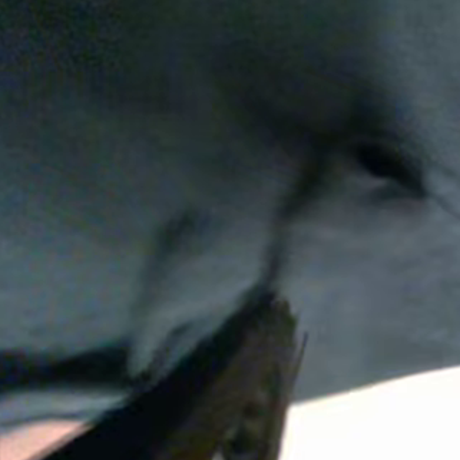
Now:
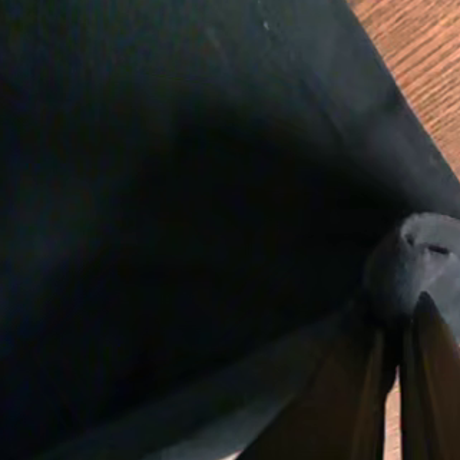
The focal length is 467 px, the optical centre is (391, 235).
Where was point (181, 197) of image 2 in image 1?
[164, 65]
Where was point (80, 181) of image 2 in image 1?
[39, 37]
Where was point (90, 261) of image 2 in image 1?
[79, 144]
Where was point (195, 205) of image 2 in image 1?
[184, 78]
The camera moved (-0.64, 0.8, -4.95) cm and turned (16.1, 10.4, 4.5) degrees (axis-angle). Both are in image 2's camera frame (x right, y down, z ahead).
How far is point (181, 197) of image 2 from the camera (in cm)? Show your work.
Match in image 1: (164, 65)
Lens distortion: small
Without the rotation = (164, 65) rotated by (-16.1, -10.4, -4.5) degrees = (56, 215)
Shift in x = 56 - 181 = -125 px
Pixels from centre = 56 - 391 = -335 px
Depth = (focal length * move right - pixels from centre * move ahead) / shift = (467 * (-0.64) - (-335) * (-4.95)) / (-125) = (-298.88 - 1658.25) / (-125) = -1957.13 / (-125) = 15.7 cm
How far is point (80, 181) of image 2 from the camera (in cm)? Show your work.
Match in image 1: (39, 37)
Lens distortion: small
Without the rotation = (39, 37) rotated by (-16.1, -10.4, -4.5) degrees = (-93, 192)
Shift in x = -93 - 80 = -173 px
Pixels from centre = -93 - 391 = -484 px
Depth = (focal length * move right - pixels from centre * move ahead) / shift = (467 * (-0.64) - (-484) * (-4.95)) / (-173) = (-298.88 - 2395.8) / (-173) = -2694.68 / (-173) = 15.6 cm
